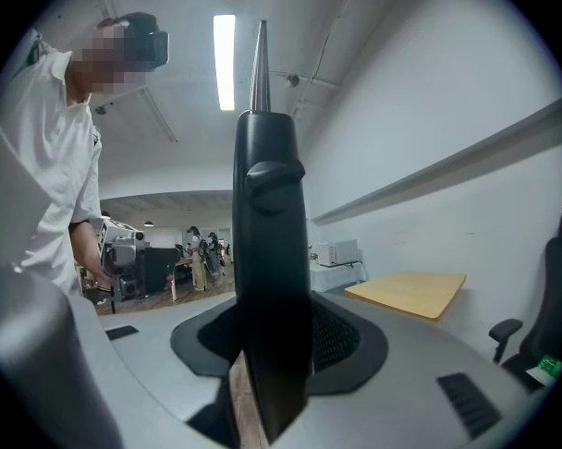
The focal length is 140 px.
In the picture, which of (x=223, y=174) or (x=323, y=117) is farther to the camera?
(x=223, y=174)

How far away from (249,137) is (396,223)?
156.9 centimetres

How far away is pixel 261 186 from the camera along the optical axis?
7.8cm

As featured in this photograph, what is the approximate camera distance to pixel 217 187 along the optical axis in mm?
2753

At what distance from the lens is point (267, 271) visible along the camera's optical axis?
0.257 ft

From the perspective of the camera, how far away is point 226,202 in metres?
5.524

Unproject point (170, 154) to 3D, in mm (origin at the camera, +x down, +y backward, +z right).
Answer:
(-1660, -2590, -2621)

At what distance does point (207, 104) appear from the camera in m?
1.845

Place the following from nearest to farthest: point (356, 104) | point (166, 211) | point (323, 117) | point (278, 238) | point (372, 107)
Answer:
point (278, 238) → point (372, 107) → point (356, 104) → point (323, 117) → point (166, 211)

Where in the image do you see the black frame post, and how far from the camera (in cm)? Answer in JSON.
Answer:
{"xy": [272, 265], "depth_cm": 7.9}

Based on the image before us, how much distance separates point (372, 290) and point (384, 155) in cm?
123.0

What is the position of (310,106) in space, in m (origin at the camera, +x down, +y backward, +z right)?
(-1.825, -1.759, 0.455)

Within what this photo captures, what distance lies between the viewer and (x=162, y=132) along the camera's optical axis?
223.8 cm

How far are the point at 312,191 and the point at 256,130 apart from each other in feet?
9.060

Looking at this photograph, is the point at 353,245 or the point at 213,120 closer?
the point at 353,245

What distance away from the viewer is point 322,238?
2.669 metres

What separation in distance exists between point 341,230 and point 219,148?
3.102m

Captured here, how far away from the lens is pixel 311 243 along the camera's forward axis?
290.7 cm
